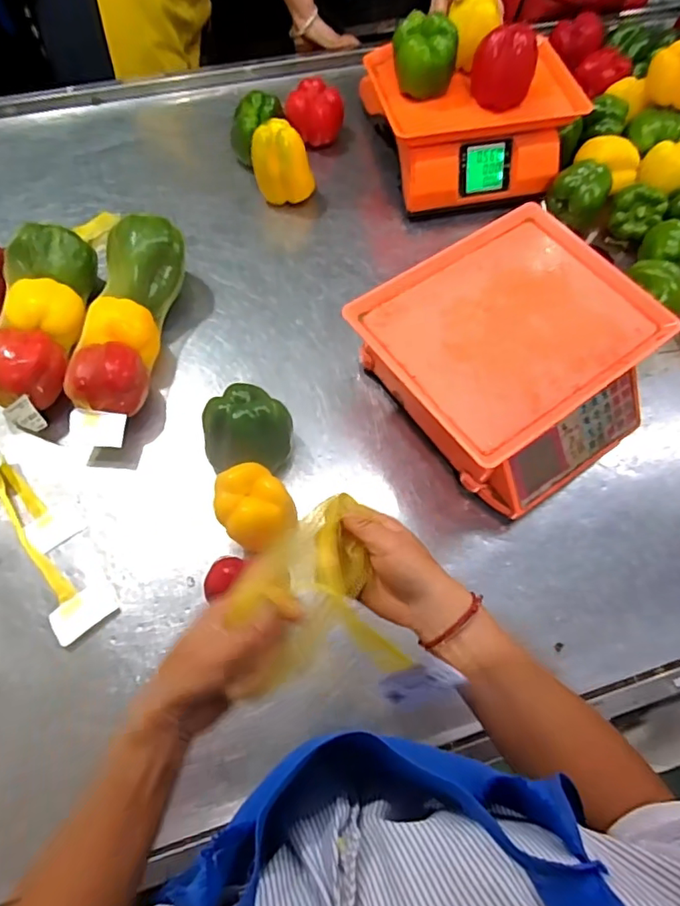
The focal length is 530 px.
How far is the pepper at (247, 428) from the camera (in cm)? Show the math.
Edges: (240, 382), (240, 464)
Real span ≈ 9.1 cm
Span in the image = 464 − 382 = 82 px
Depth = focal length × real span ÷ span in the image = 530 × 9.1 ÷ 82 = 58.8 cm
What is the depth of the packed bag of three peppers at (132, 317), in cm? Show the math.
Edges: (159, 217), (87, 444)
Real span ≈ 28.9 cm
Span in the image = √((159 − 87)² + (444 − 217)²) = 238 px
Depth = focal length × real span ÷ span in the image = 530 × 28.9 ÷ 238 = 64.4 cm
